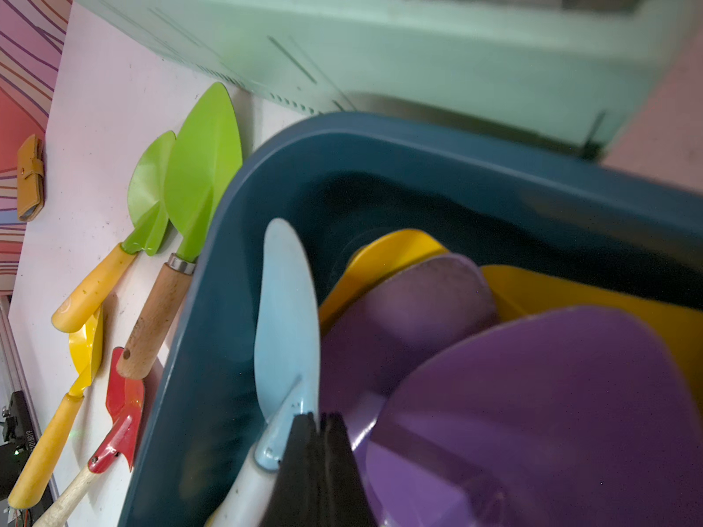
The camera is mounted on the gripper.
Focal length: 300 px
Tell me the distance from the camera to the surface at (x=117, y=269). Use inches.
10.0
Is the surface at (x=254, y=189) nearer the camera than the surface at (x=502, y=117), or is it the reverse?
surface at (x=502, y=117)
Work out which of the surface at (x=590, y=114) and the surface at (x=280, y=437) is closer to the camera.
surface at (x=590, y=114)
Give me the depth of the surface at (x=64, y=256). Use inches.
13.5
Give me the range from the camera to the surface at (x=341, y=333). Use inches.
4.1
